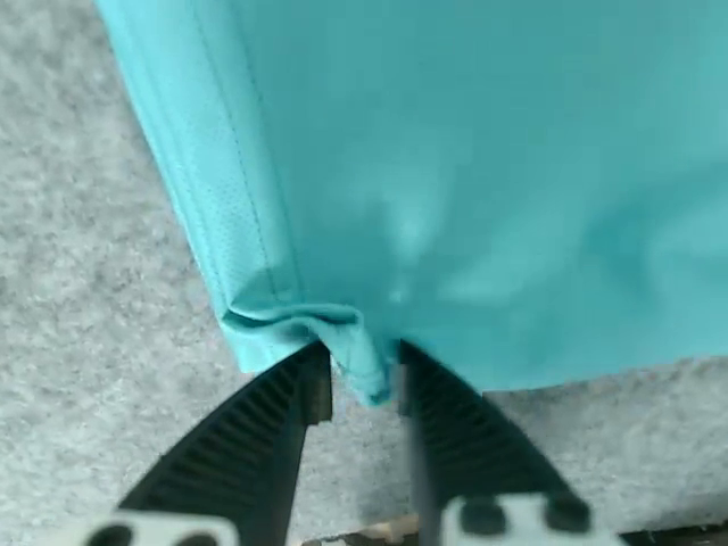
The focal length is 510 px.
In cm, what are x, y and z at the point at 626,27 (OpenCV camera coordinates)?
(5.3, -4.9, 10.3)

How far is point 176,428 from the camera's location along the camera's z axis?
0.18m

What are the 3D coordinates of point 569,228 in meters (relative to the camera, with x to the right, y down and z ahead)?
(0.051, -0.011, 0.127)

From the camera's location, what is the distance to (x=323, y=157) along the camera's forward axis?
11.4cm

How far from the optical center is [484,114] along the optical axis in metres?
0.11

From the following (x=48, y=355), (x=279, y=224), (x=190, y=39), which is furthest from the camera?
(x=48, y=355)

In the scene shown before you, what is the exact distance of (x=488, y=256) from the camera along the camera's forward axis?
5.10 inches

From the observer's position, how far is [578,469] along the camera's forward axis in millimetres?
215

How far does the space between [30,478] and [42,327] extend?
3.37 inches

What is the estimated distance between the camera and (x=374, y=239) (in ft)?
0.41

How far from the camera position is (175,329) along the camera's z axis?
0.492 ft

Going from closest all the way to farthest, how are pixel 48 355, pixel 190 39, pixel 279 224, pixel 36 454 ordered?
pixel 190 39
pixel 279 224
pixel 48 355
pixel 36 454

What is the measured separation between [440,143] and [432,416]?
0.06m

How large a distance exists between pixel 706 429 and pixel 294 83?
0.20 m

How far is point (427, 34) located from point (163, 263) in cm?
8.6

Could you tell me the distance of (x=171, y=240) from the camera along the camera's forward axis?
131 millimetres

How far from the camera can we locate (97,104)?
0.11 meters

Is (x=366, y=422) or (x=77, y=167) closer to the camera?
(x=77, y=167)

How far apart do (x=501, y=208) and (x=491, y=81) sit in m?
0.03

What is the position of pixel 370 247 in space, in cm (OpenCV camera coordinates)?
(0.2, -0.7, 12.6)

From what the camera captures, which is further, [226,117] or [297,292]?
[297,292]

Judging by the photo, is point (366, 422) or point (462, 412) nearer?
point (462, 412)
